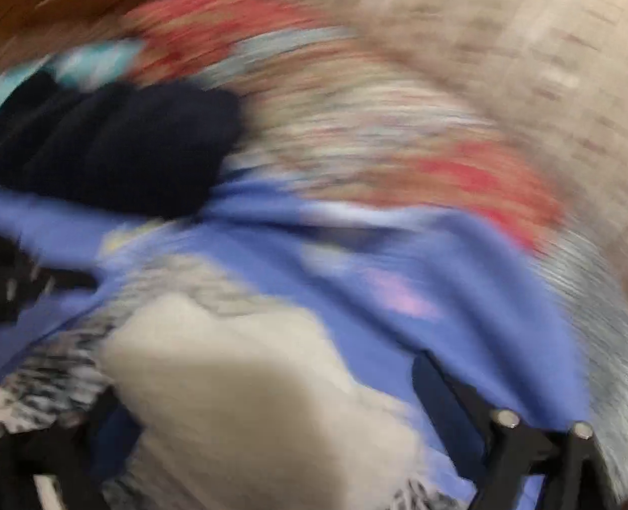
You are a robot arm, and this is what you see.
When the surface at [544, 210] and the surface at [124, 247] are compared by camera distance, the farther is the surface at [544, 210].
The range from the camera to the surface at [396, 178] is 0.429 m.
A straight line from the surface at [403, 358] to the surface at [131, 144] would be 0.430 m long.
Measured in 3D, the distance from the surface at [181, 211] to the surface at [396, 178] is 0.304 m.
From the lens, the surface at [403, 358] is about 0.344 m away.
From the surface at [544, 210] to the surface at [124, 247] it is 0.723 m.
